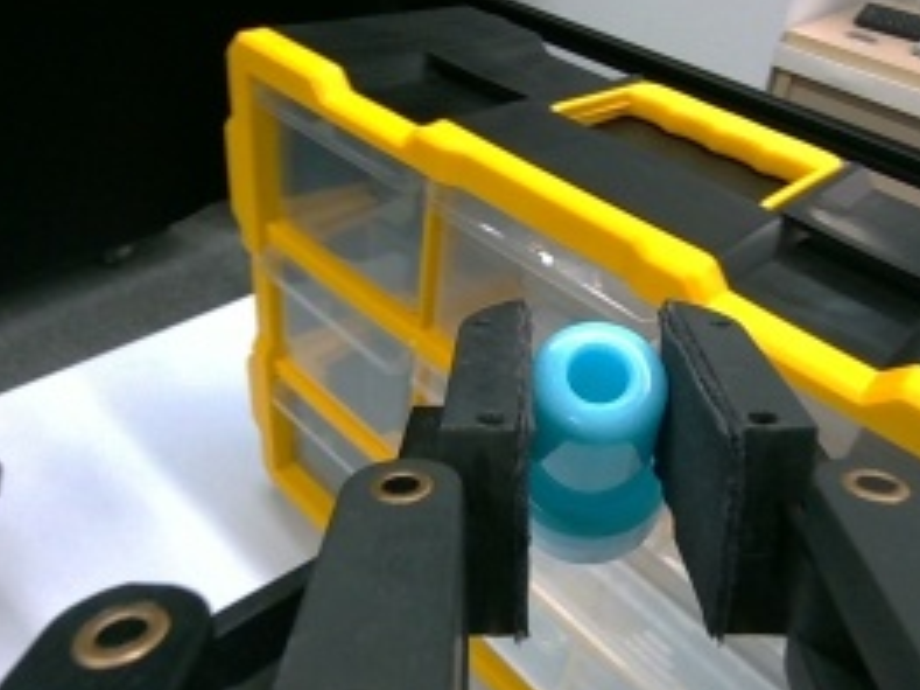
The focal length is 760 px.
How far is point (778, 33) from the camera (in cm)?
132.9
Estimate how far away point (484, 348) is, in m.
0.095
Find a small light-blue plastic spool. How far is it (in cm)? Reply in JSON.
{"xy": [596, 432], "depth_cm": 9.5}
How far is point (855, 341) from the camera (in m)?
0.229
